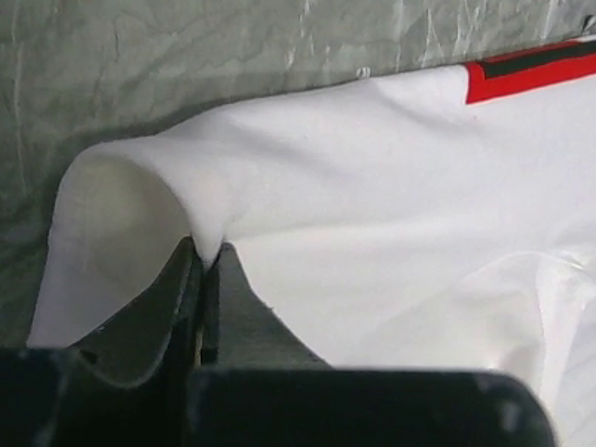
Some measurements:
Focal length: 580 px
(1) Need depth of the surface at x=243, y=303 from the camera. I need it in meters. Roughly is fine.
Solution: 0.10m
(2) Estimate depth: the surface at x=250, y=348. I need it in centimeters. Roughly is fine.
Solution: 8cm
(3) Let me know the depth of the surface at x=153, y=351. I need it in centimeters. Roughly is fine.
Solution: 8cm
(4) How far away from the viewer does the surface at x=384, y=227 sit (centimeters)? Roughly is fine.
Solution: 23cm
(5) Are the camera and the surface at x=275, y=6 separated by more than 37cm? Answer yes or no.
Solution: no
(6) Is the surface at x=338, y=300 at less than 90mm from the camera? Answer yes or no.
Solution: no
